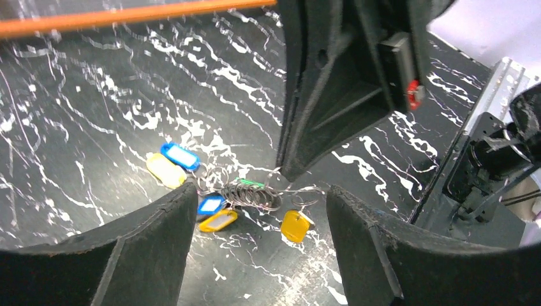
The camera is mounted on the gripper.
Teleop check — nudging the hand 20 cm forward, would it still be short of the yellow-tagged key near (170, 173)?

No

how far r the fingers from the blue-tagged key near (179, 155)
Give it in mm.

About 195 mm

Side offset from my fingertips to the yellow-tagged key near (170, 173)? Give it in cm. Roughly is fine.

11 cm to the left

